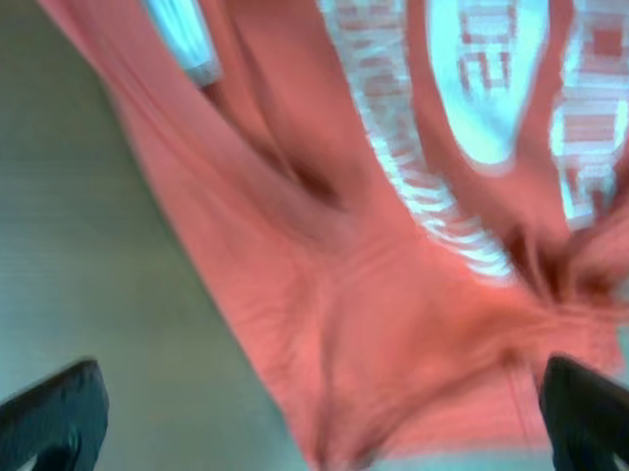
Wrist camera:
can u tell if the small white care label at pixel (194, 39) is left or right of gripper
left

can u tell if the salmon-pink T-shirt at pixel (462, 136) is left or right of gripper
right

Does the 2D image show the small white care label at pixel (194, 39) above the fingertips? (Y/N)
Y

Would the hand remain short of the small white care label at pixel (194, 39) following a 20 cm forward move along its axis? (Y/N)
N

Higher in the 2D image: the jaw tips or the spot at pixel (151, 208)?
the spot at pixel (151, 208)

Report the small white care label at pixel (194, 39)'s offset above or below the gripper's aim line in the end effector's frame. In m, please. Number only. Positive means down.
-0.060

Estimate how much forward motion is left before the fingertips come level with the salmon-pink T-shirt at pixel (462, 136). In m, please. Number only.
0.144

